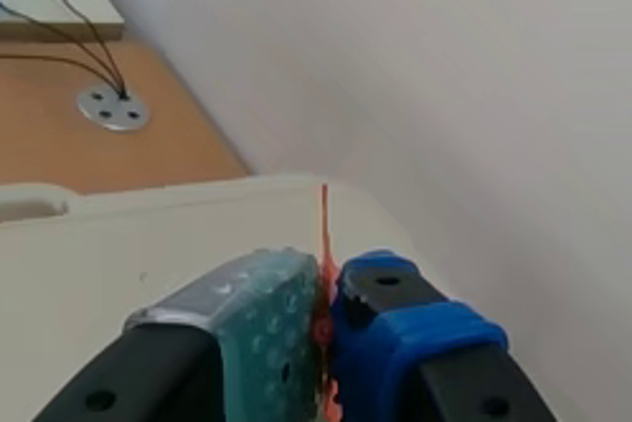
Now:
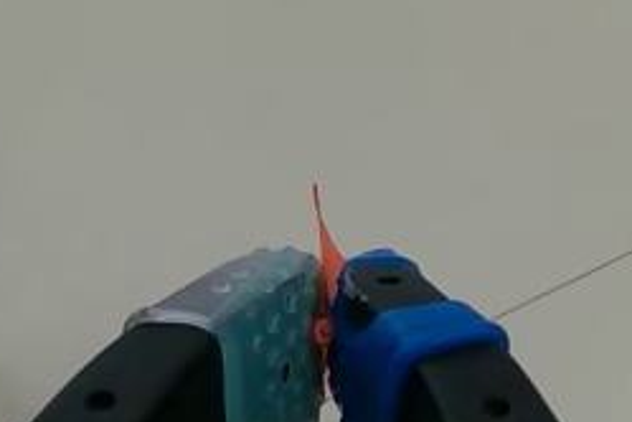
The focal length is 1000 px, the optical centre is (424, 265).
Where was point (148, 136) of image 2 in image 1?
[9, 408]
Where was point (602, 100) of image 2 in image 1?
hidden
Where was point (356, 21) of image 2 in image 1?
hidden
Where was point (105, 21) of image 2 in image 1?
out of view
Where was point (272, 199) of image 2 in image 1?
out of view
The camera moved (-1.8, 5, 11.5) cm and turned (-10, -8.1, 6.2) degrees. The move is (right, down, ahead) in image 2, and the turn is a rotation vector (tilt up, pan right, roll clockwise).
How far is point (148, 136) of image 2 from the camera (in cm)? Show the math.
In image 1: (9, 408)
Lens distortion: small
Without the rotation = (9, 408) rotated by (10, 8.1, -6.2) degrees = (178, 264)
Disparity in y = 264 - 136 = 128 px
Pixels from centre = 264 - 265 = -1 px
Depth = (focal length * move down - pixels from centre * move ahead) / disparity = (1000 * 5 - (-1) * 11.5) / 128 = (5000 - (-11.5)) / 128 = 5011.5 / 128 = 39.2 cm
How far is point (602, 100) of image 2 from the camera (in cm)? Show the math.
In image 1: hidden, so can't triangulate
Depth by eye: about 46.1 cm
